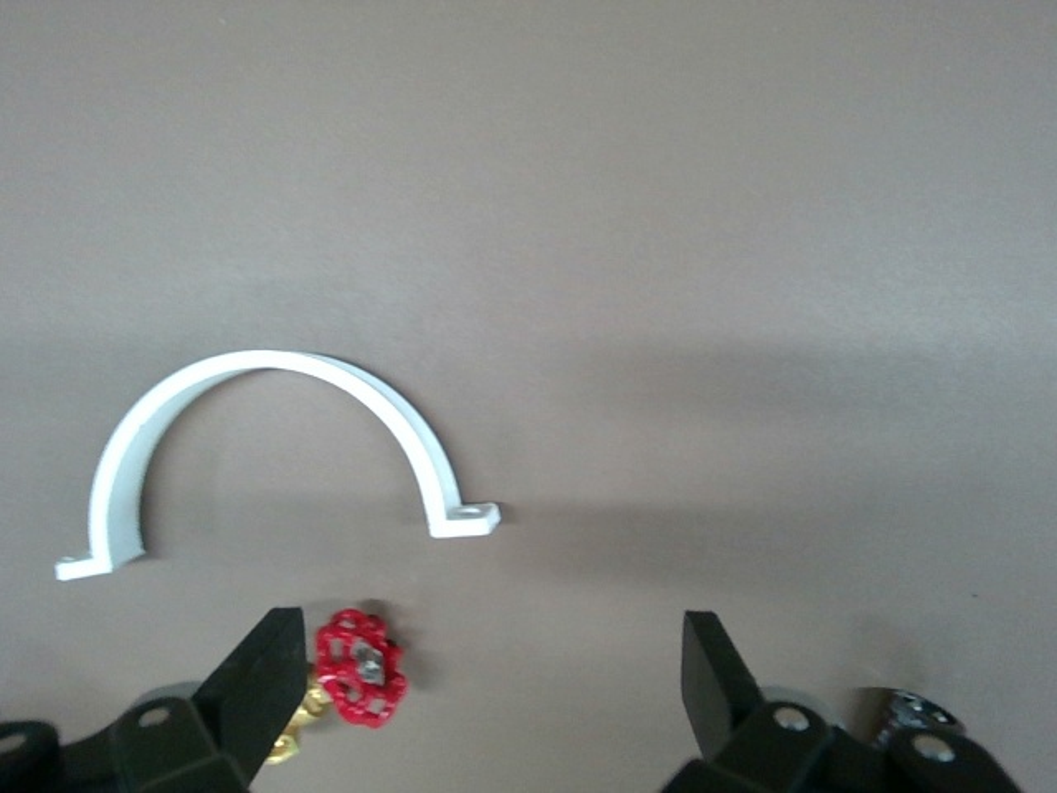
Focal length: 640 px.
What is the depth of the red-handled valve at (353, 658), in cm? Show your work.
Physical size ~ 5.0 cm
Edges: (330, 621), (390, 717)
Size in pixels = sqrt((390 - 330)**2 + (717 - 621)**2) = 113 px
Depth = focal length * physical size / size in pixels = 640 * 5.0 / 113 = 28.3 cm
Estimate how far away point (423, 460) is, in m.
0.277
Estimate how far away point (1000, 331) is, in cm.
28.8
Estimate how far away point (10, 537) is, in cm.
31.0
